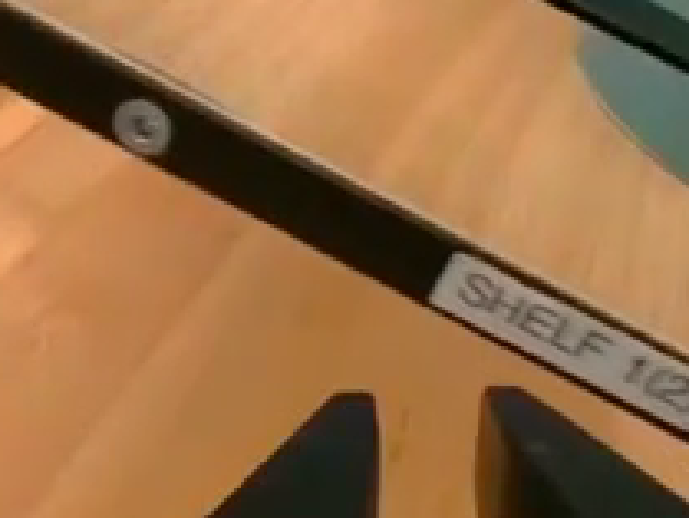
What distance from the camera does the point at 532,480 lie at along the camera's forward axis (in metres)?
0.081

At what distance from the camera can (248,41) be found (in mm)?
145

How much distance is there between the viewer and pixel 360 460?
86mm

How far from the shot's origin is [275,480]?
0.080m

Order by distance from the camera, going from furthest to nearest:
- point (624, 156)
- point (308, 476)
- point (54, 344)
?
point (54, 344) → point (624, 156) → point (308, 476)

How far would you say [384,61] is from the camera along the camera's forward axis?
0.154 metres

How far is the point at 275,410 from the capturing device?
298 mm

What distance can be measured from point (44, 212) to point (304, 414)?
0.100 metres

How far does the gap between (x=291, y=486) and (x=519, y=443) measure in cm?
2.0

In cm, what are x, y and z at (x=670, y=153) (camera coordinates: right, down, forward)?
(4.9, -1.6, 16.2)

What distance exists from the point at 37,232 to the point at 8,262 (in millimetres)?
17

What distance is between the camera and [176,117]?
0.131 metres

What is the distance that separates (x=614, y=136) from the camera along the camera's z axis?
0.539 feet

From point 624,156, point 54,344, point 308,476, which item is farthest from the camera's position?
point 54,344

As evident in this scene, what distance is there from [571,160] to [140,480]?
0.152 metres

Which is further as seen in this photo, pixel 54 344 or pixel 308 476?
pixel 54 344

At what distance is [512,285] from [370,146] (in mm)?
25

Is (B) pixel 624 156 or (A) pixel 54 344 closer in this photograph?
(B) pixel 624 156

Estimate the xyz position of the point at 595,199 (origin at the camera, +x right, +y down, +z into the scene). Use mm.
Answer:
(35, -8, 149)

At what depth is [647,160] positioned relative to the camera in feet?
0.537

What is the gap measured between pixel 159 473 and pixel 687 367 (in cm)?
16.4

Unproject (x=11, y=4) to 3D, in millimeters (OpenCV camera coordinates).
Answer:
(-41, -31, 131)
